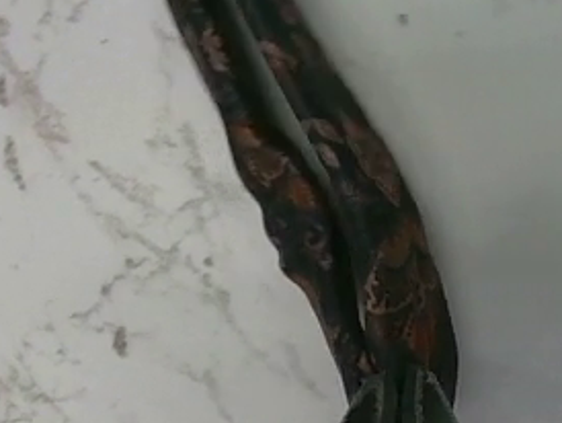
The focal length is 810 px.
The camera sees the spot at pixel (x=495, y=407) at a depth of 172 millimeters.
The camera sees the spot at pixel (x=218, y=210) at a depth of 209 millimeters.
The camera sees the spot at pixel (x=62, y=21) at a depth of 227 millimeters.
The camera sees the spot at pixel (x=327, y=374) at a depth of 200 millimeters.
